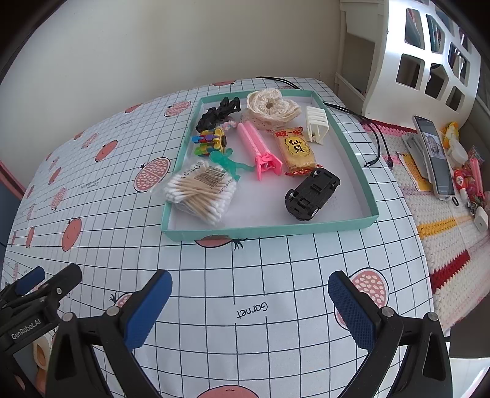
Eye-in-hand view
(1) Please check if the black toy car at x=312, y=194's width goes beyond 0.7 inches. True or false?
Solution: True
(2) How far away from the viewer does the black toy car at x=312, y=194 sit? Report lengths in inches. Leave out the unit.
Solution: 7
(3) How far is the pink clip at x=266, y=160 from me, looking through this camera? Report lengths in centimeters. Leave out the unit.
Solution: 22
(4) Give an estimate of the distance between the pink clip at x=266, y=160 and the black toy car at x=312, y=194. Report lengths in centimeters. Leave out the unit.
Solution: 7
